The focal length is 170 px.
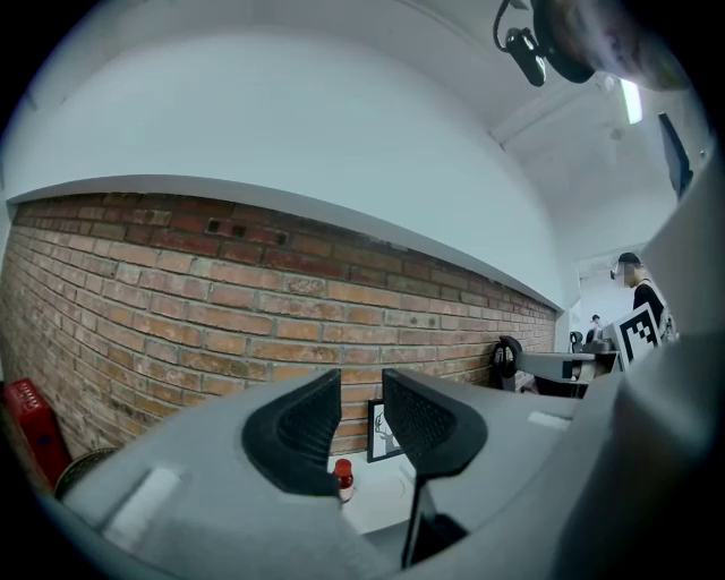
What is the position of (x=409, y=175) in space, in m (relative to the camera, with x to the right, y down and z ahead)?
(0.136, -0.338, 0.450)

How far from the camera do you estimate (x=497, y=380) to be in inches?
21.22

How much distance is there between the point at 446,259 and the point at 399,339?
1.097 feet

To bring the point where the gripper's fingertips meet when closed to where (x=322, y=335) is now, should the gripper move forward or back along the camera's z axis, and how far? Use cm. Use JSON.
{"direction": "forward", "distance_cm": 33.2}

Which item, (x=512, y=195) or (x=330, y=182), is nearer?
(x=330, y=182)

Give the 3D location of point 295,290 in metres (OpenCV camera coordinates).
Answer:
(-0.181, 0.009, 0.429)

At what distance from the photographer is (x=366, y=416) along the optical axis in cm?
45.3

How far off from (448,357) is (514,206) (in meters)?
1.047

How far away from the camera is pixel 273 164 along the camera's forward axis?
0.301 meters

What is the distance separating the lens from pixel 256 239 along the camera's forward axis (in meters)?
0.403

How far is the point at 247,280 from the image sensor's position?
1.261 feet

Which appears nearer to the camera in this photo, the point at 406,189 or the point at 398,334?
the point at 406,189

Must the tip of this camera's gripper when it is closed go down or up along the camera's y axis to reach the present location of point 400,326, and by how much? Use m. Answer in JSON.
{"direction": "down", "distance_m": 0.076}

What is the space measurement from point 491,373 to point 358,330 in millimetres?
803

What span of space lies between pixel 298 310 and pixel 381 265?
0.285 m

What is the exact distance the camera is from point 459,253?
51.6cm

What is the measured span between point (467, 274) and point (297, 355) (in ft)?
2.473

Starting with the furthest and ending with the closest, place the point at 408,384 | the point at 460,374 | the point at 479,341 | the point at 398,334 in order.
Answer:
the point at 479,341 > the point at 460,374 > the point at 398,334 > the point at 408,384

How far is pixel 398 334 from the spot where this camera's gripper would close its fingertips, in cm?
44.7

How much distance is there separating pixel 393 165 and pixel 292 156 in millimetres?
277

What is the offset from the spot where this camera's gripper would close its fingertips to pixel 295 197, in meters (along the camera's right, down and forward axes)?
(-0.157, -0.248, 0.221)

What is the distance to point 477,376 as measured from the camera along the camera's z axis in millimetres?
677

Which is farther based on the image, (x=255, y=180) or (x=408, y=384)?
(x=255, y=180)

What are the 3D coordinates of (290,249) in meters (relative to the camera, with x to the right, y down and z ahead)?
(-0.199, -0.102, 0.436)

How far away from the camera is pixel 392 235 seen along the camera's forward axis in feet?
1.523

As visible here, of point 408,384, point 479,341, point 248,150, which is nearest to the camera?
point 408,384

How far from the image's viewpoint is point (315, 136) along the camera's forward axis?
34.5 centimetres
